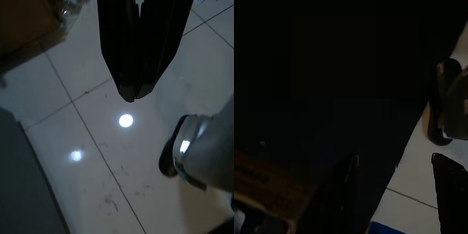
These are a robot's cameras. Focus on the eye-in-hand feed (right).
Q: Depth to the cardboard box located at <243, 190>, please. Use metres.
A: Around 0.460 metres
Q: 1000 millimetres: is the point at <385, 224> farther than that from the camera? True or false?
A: False
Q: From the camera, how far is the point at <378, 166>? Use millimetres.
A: Around 618 millimetres
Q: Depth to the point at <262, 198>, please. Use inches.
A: Around 18.1 inches
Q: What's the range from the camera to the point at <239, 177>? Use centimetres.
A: Around 49.1 centimetres
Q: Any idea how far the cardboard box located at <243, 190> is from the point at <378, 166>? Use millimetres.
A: Around 286 millimetres
